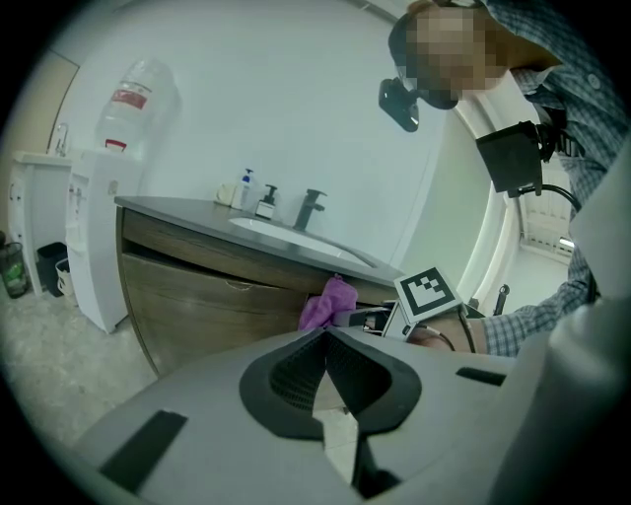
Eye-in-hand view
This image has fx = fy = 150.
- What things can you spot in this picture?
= Sink counter, taps, pump bottles, purple cloth, water dispenser, large water bottle, bins, gripper jaws, marker-tagged device, person
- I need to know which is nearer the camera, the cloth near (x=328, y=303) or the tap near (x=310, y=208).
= cloth
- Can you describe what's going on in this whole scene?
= This is a wide-angle view of a washroom-like area with a wood-fronted sink counter, a dark tap and pump bottles, with a white water dispenser to the left. A person in a checked shirt leans in from the right with a device that has a black-and-white square marker on it, next to a purple cloth. Dark gripper jaws are in the foreground.
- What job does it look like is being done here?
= It looks like the front of the sink cabinet is being wiped with a cloth held by a gripper device.
